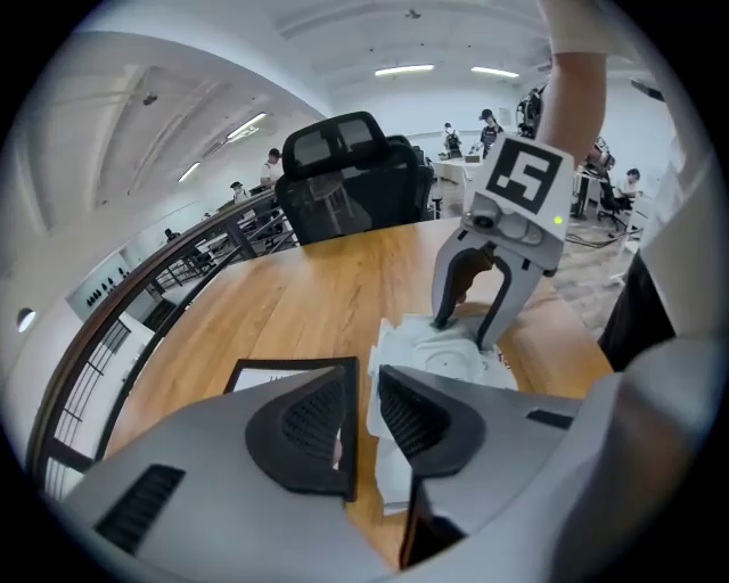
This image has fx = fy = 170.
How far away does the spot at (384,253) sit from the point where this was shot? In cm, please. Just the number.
41.7

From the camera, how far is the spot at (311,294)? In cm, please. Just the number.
35.0

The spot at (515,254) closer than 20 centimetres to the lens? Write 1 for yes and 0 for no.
1

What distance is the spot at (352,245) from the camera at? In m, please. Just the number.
0.497

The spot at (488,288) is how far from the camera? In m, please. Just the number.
0.248

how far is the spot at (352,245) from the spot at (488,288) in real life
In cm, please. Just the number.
36.6

